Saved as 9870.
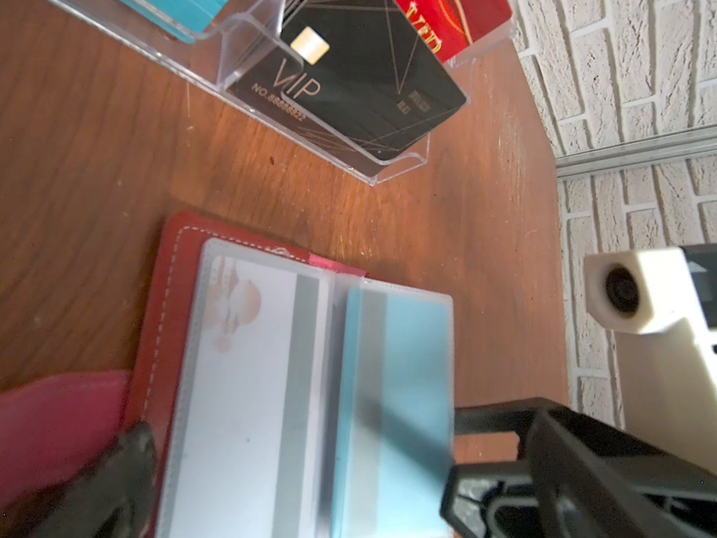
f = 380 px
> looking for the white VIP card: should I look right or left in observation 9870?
Left
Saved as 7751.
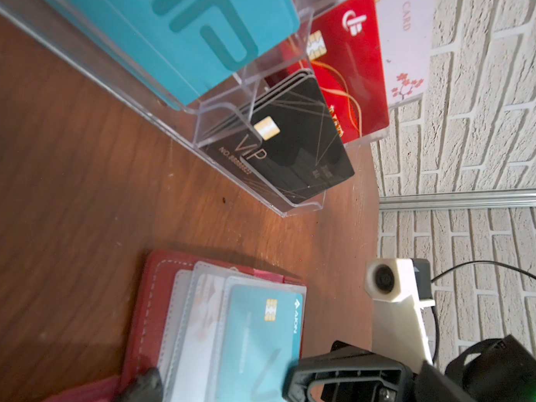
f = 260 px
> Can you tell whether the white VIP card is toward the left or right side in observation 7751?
Right
